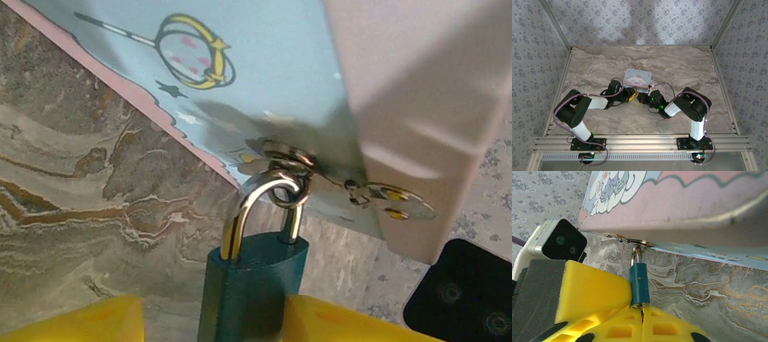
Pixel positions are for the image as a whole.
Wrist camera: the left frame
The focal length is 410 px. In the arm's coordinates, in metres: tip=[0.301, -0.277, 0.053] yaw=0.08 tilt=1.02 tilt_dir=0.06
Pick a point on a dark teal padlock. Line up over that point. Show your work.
Dark teal padlock: pixel (250, 294)
Where the gripper would land: (92, 260)
Error right in the picture ~ 0.000 m
Error up in the picture ~ 0.012 m, after correcting for the viewing angle (in raw pixels, the point is below the landing spot)
Picture right, in the arm's axes = (cos(yaw), sin(yaw)) = (cos(0.08), sin(0.08)) = (0.997, 0.080)
Picture up, in the arm's axes = (-sin(yaw), cos(yaw)) = (-0.080, 0.997)
Move = error right * picture right + error up * picture up = 0.000 * (0.997, 0.080) + 0.012 * (-0.080, 0.997) = (-0.001, 0.012) m
Goal = tip + move = (0.301, -0.277) + (-0.001, 0.012) = (0.300, -0.265) m
Length of the move = sqrt((-0.001)**2 + 0.012**2) = 0.012 m
Lined up before moving (within 0.02 m)? 0.012 < 0.02, so yes
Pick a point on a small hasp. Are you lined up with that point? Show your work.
Small hasp: pixel (294, 158)
Where the gripper would land: (92, 260)
Error right in the picture ~ 0.017 m
Error up in the picture ~ 0.035 m
Picture right, in the arm's axes = (cos(yaw), sin(yaw)) = (cos(0.08), sin(0.08)) = (0.997, 0.080)
Picture up, in the arm's axes = (-sin(yaw), cos(yaw)) = (-0.080, 0.997)
Move = error right * picture right + error up * picture up = 0.017 * (0.997, 0.080) + 0.035 * (-0.080, 0.997) = (0.014, 0.036) m
Goal = tip + move = (0.301, -0.277) + (0.014, 0.036) = (0.315, -0.241) m
Length of the move = sqrt(0.014**2 + 0.036**2) = 0.039 m
Lined up (within 0.02 m)? 0.039 >= 0.02, so no
